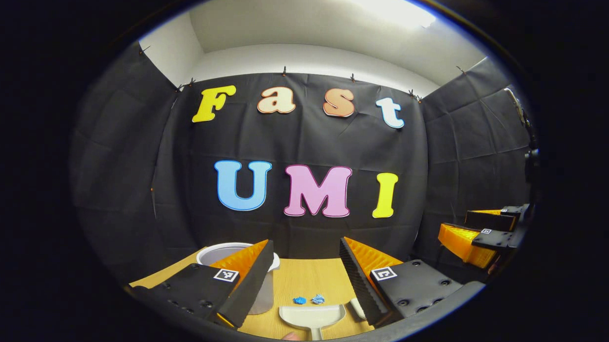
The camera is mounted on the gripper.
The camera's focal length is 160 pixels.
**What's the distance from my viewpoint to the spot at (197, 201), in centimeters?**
65.6

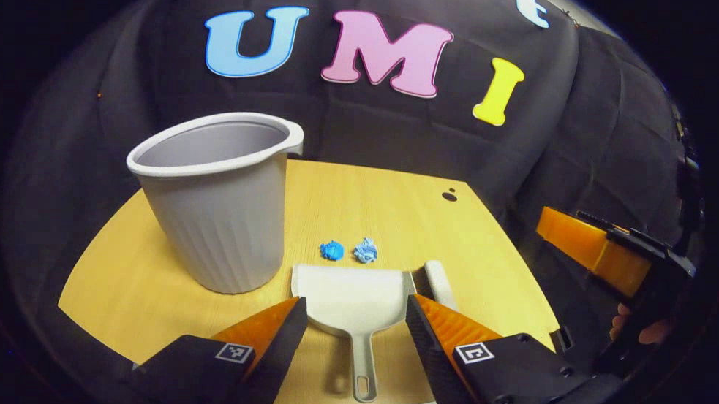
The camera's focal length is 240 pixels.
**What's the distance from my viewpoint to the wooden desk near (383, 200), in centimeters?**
54.7

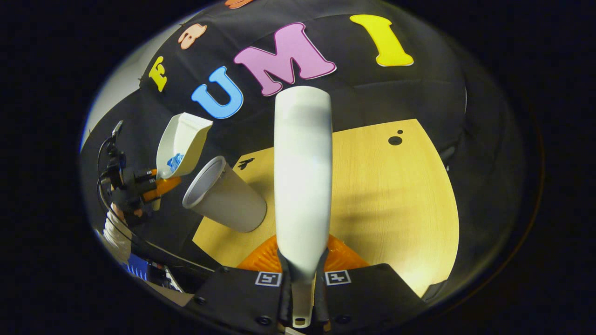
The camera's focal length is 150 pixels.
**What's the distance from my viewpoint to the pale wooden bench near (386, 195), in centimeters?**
36.6

